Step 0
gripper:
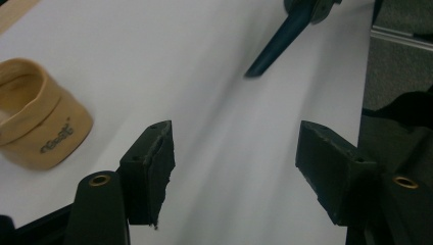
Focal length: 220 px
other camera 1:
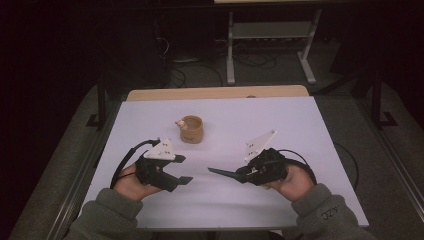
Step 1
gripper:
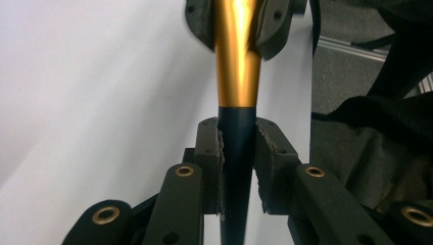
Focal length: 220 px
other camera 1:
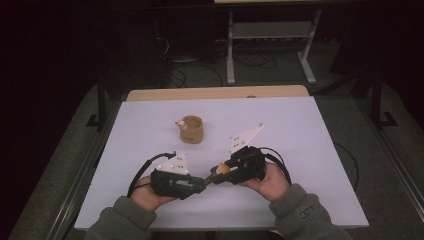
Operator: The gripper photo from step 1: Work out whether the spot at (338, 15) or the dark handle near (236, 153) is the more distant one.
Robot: The spot at (338, 15)
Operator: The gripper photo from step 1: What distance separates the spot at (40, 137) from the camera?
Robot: Around 20.4 cm
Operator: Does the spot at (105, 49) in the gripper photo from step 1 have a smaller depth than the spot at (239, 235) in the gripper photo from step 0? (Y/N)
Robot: N
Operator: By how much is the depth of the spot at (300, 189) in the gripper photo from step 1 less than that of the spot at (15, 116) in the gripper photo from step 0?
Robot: 10.4 cm
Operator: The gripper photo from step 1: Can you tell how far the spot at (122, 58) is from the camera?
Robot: Around 25.9 cm
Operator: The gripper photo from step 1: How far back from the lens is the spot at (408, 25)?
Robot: Around 32.1 cm
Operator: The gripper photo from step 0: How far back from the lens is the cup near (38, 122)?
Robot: Around 18.7 cm
